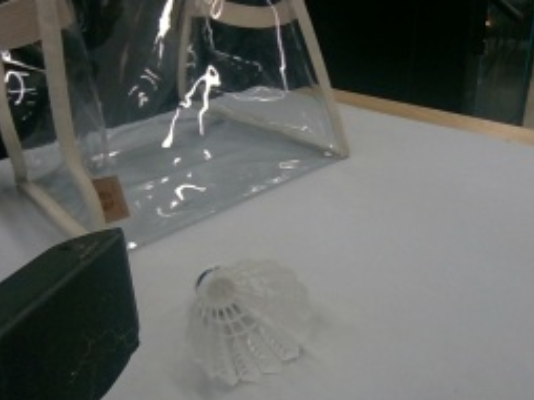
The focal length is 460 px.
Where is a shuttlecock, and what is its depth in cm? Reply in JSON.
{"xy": [249, 321], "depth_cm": 26.7}
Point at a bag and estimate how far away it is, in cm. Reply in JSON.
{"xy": [165, 116], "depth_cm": 51.7}
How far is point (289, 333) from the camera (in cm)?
25.6
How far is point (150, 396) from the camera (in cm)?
22.8
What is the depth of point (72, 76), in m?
0.299
